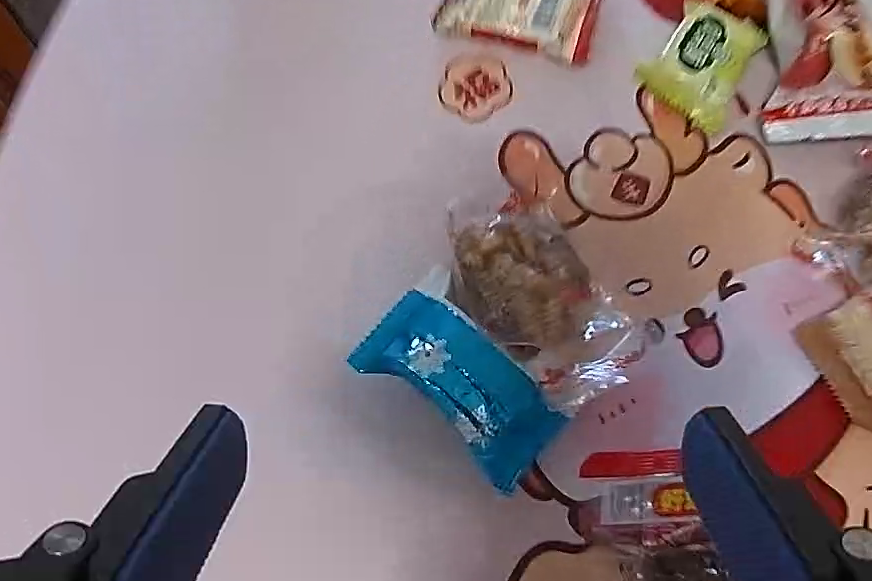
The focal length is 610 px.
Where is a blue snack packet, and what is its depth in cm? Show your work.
Position in the image: (450, 388)
Opposite edges: (382, 319), (541, 454)
Size in pixels = √((541 - 382)² + (454 - 319)²) = 209 px
Real size ≈ 7.3 cm
Distance = focal length · real size / size in pixels = 610 · 7.3 / 209 = 21.3 cm
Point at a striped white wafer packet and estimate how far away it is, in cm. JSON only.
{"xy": [523, 7], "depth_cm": 28.8}
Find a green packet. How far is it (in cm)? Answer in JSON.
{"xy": [700, 53], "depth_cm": 27.0}
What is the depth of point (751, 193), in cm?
25.8
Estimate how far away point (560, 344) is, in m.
0.21
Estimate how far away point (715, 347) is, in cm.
23.0
